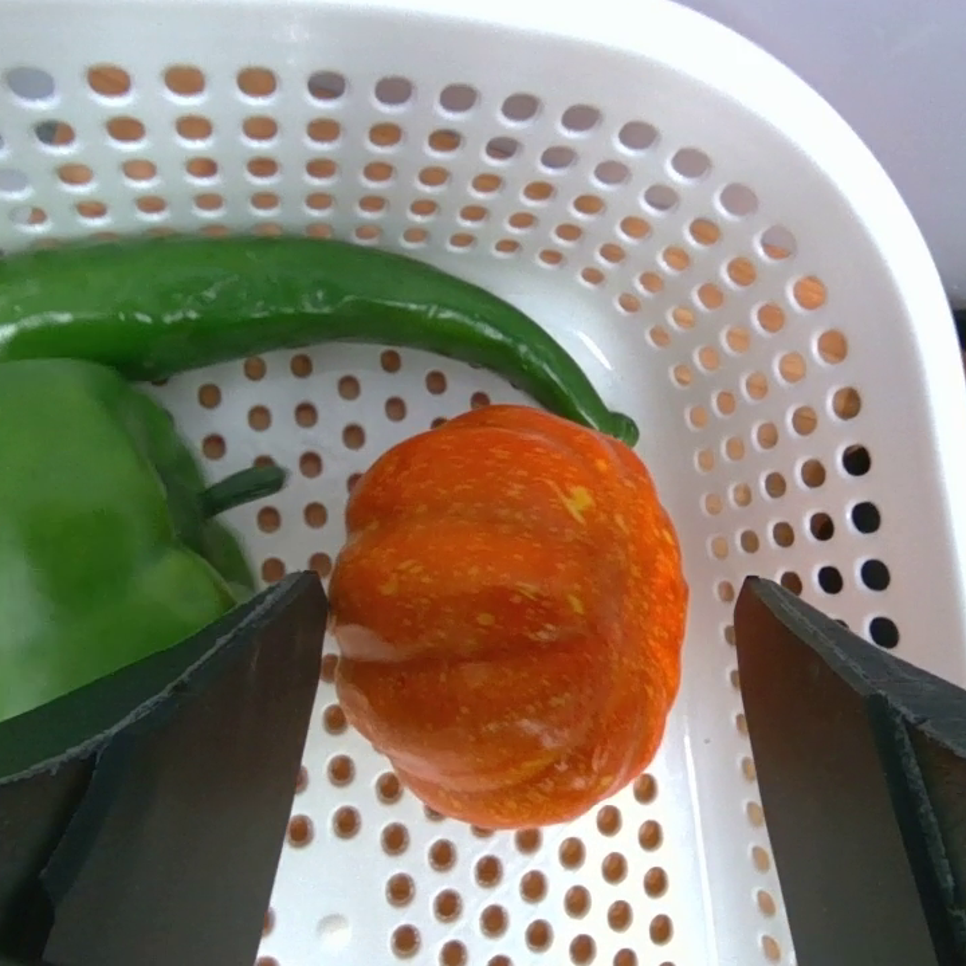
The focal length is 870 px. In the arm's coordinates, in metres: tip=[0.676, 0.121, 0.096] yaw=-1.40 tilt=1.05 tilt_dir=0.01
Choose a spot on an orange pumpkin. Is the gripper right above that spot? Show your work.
Orange pumpkin: at (506, 578)
Spot straight below the gripper: (529, 602)
Error right in the image ≈ -0.008 m
Error up in the image ≈ 0.003 m
Image right, in the arm's axes = (cos(yaw), sin(yaw)) = (cos(-1.40), sin(-1.40)) = (0.170, -0.985)
Image up, in the arm's axes = (-sin(yaw), cos(yaw)) = (0.985, 0.170)
Move = error right × image right + error up × image up = -0.008 × (0.170, -0.985) + 0.003 × (0.985, 0.170) = (0.002, 0.008) m
New position = tip + move = (0.676, 0.121) + (0.002, 0.008) = (0.678, 0.129) m
Length of the move = √(0.002² + 0.008²) = 0.008 m
Lined up (within 0.02 m)? 0.008 < 0.02, so yes
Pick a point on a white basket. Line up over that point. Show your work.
White basket: at (566, 145)
Spot straight below the gripper: (529, 602)
Error right in the image ≈ 0.007 m
Error up in the image ≈ 0.085 m
Image right, in the arm's axes = (cos(yaw), sin(yaw)) = (cos(-1.40), sin(-1.40)) = (0.170, -0.985)
Image up, in the arm's axes = (-sin(yaw), cos(yaw)) = (0.985, 0.170)
Move = error right × image right + error up × image up = 0.007 × (0.170, -0.985) + 0.085 × (0.985, 0.170) = (0.085, 0.008) m
New position = tip + move = (0.676, 0.121) + (0.085, 0.008) = (0.761, 0.129) m
Length of the move = √(0.085² + 0.008²) = 0.085 m
Lined up to begin with (within 0.02 m)? 0.085 ≥ 0.02, so no
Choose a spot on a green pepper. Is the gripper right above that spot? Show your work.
Green pepper: at (161, 306)
Spot straight below the gripper: (529, 602)
Error right in the image ≈ -0.066 m
Error up in the image ≈ 0.057 m
Image right, in the arm's axes = (cos(yaw), sin(yaw)) = (cos(-1.40), sin(-1.40)) = (0.170, -0.985)
Image up, in the arm's axes = (-sin(yaw), cos(yaw)) = (0.985, 0.170)
Move = error right × image right + error up × image up = -0.066 × (0.170, -0.985) + 0.057 × (0.985, 0.170) = (0.045, 0.075) m
New position = tip + move = (0.676, 0.121) + (0.045, 0.075) = (0.721, 0.196) m
Length of the move = √(0.045² + 0.075²) = 0.087 m
Lined up (within 0.02 m)? 0.087 ≥ 0.02, so no
